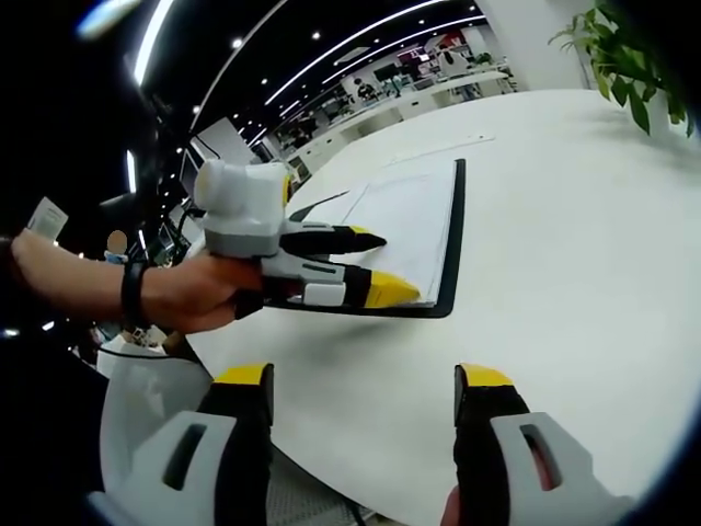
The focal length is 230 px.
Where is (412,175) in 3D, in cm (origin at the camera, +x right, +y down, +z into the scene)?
(9.6, -16.6, 38.6)

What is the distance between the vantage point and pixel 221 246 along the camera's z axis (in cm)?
15.7

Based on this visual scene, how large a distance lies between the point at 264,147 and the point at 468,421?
601.1cm

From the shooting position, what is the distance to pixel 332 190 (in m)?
0.612

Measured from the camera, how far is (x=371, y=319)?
223mm

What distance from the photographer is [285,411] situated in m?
0.190

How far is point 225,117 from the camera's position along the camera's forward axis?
374.3 cm

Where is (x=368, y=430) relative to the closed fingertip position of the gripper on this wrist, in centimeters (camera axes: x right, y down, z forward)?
(0.3, 6.0, 1.8)

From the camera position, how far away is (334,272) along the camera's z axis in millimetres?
181

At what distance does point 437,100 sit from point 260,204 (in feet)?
8.393

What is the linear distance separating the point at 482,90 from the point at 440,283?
5.053 m

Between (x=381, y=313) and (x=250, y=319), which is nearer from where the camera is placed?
(x=381, y=313)

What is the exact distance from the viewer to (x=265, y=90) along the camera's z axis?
3909 millimetres

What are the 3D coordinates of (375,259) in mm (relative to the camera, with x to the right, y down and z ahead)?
(19, -10, 268)

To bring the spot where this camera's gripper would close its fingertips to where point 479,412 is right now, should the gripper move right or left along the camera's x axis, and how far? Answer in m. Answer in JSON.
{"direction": "right", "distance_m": 0.056}

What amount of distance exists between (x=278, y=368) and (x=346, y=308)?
0.353 ft

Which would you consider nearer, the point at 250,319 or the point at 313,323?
the point at 313,323

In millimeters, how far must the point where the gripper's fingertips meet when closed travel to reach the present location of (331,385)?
84

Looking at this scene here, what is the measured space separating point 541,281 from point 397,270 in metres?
0.143

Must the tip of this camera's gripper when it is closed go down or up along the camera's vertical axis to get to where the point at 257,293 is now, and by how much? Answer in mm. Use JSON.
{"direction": "up", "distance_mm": 40}

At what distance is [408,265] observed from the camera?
0.231 m

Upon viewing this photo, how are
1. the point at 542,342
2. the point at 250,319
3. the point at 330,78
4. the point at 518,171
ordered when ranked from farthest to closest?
1. the point at 330,78
2. the point at 250,319
3. the point at 518,171
4. the point at 542,342

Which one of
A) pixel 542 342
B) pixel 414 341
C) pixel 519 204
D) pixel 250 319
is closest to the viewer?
pixel 542 342

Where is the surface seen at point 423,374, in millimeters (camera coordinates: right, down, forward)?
(48, 80, 157)

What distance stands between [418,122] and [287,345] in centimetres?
91.0

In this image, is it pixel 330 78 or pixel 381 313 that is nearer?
pixel 381 313

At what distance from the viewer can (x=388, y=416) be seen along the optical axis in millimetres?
144
